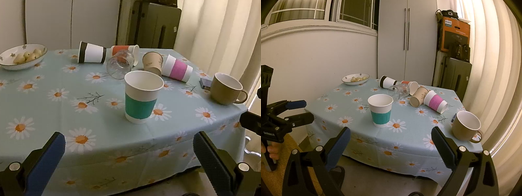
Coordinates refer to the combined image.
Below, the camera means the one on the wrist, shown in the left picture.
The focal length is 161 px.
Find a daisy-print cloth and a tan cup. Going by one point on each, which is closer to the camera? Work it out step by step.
Daisy-print cloth: at (38, 101), depth ≈ 33.5 cm
Tan cup: at (152, 63), depth ≈ 47.4 cm
Depths: 33.5 < 47.4
Closer to the camera: daisy-print cloth
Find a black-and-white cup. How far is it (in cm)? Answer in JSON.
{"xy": [91, 51], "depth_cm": 50.7}
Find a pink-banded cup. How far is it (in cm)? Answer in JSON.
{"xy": [177, 68], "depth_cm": 48.4}
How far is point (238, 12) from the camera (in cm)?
77.9
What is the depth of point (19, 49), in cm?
52.5
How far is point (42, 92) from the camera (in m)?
0.365
